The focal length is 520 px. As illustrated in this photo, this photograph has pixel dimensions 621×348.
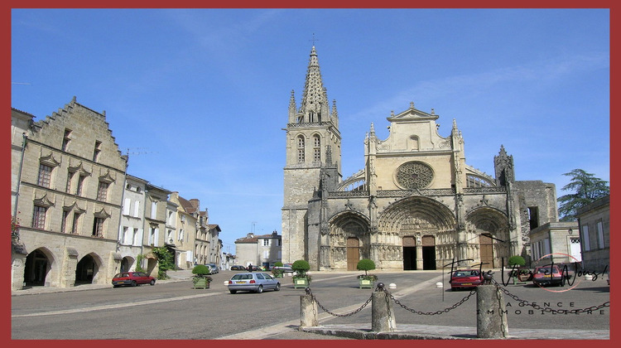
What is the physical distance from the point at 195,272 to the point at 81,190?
829cm

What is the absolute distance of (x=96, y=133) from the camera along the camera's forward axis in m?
31.1

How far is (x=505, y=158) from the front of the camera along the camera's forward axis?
46250mm

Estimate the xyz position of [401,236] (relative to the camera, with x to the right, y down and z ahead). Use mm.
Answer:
(8255, 5640, 47094)

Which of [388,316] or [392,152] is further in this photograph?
[392,152]

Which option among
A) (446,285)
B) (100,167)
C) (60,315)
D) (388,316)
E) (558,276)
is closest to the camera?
(388,316)

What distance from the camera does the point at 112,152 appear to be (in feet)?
107

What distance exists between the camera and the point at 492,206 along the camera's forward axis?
4397 centimetres

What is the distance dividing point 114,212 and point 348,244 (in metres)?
22.1

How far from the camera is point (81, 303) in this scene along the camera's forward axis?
17.8 metres

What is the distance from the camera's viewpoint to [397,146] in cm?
4931

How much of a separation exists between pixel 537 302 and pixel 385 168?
33.9 meters

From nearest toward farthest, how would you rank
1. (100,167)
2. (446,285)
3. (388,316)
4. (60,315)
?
(388,316)
(60,315)
(446,285)
(100,167)

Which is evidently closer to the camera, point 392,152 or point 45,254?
point 45,254

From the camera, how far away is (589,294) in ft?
55.2

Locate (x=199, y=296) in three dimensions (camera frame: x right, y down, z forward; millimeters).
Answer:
(-4511, 4947, 21141)

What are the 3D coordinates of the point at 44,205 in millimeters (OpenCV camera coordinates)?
(-13762, 1605, 26984)

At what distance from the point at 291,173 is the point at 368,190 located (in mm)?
10942

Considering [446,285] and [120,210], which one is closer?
[446,285]

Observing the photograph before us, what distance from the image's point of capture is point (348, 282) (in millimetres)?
30281

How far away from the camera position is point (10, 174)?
24.0 metres

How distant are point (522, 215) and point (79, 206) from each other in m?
38.1

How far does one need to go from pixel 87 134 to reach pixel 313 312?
24.3 metres
